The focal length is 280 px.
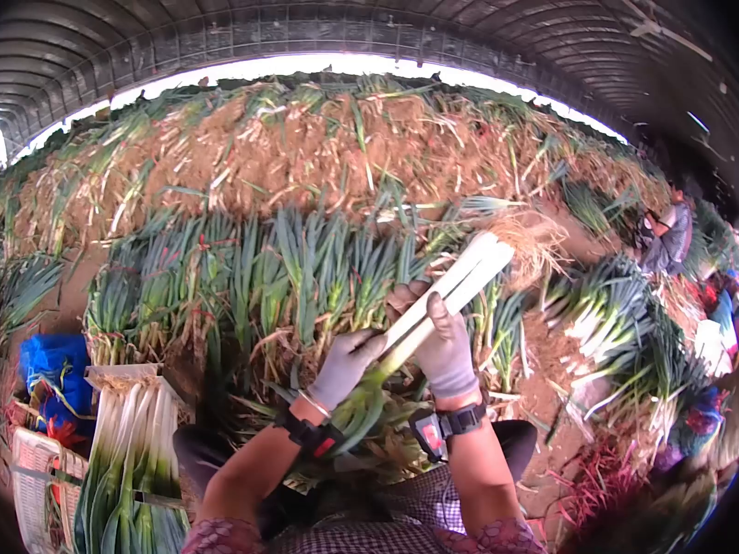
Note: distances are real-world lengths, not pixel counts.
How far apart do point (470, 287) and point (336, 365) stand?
19.1 centimetres

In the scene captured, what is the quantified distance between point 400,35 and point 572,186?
19.685 ft

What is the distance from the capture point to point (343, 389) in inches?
13.72

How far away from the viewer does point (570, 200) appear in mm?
1954

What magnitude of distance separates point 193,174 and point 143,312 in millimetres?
875

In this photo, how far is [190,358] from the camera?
2.506 feet

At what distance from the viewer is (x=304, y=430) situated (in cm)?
32.4

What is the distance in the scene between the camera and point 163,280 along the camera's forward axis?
948mm

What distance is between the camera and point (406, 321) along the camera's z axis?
370mm

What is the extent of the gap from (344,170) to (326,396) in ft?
4.62

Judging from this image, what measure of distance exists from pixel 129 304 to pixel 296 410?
1009mm

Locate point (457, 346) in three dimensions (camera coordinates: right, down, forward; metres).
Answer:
(0.104, 0.082, 0.317)

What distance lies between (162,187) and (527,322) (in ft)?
6.58

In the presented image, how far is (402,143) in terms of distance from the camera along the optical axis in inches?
62.96

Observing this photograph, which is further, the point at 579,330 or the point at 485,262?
the point at 579,330

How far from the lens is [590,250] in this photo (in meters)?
1.61

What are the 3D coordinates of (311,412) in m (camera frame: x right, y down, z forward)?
(-0.074, 0.176, 0.333)

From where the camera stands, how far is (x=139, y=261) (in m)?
1.05

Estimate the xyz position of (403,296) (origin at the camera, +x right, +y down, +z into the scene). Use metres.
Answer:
(0.043, 0.025, 0.359)

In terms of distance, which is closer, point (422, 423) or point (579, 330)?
point (422, 423)
